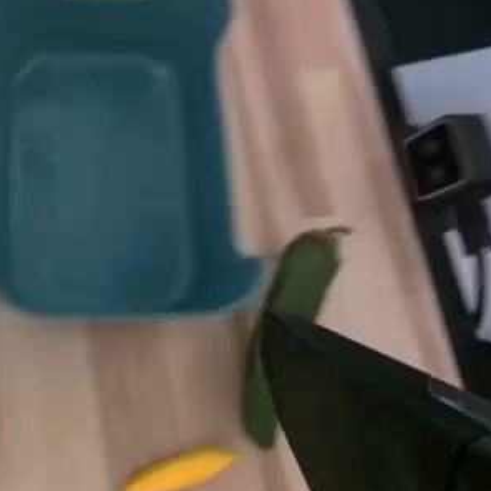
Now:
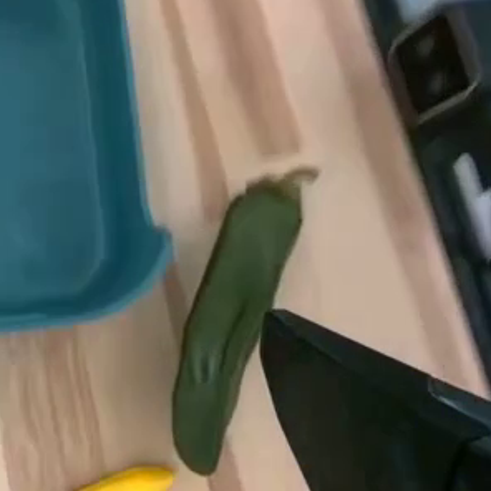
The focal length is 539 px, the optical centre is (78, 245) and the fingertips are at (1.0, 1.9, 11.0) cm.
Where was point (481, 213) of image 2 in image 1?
[465, 273]
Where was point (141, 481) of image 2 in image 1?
[211, 458]
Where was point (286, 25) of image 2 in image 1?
[323, 117]
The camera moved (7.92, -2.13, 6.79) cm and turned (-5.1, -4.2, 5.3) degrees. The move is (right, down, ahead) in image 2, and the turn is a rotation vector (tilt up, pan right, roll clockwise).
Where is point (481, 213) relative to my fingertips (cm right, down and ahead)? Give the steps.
Match in image 1: (465, 273)
Lens distortion: small
Corrected for the turn = (465, 273) rotated by (5.1, 4.2, -5.3) degrees = (528, 185)
Disparity in x = 528 - 481 = 47 px
Pixels from centre = 528 - 78 = 450 px
Depth = (focal length * move right - pixels from centre * move ahead) / disparity = (539 * 7.92 - 450 * 6.79) / 47 = (4268.88 - 3055.5) / 47 = 1213.38 / 47 = 25.8 cm
Right of the camera: about 19.6 cm
Down from the camera: about -1.6 cm
From the fingertips = (right, down, depth) - fingertips = (19.6, -1.6, 25.8) - (1.0, 1.9, 11.0) = (18.6, -3.5, 14.8) cm
Between the fingers? no
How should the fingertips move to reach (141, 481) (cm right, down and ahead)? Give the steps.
Match in image 1: (211, 458)
Lens distortion: small
Corrected for the turn = (211, 458) rotated by (5.1, 4.2, -5.3) degrees = (266, 394)
Disparity in x = 266 - 141 = 125 px
Pixels from centre = 266 - 78 = 188 px
Depth = (focal length * move right - pixels from centre * move ahead) / disparity = (539 * 7.92 - 188 * 6.79) / 125 = (4268.88 - 1276.52) / 125 = 2992.36 / 125 = 23.9 cm
Right of the camera = (x - centre x) * depth / focal length = (141 - 78) * 23.9 / 539 = 2.8 cm
Down from the camera = (y - centre y) * depth / focal length = (481 - 245) * 23.9 / 539 = 10.5 cm
From the fingertips = (right, down, depth) - fingertips = (2.8, 10.5, 23.9) - (1.0, 1.9, 11.0) = (1.8, 8.6, 12.9) cm
Between the fingers? no
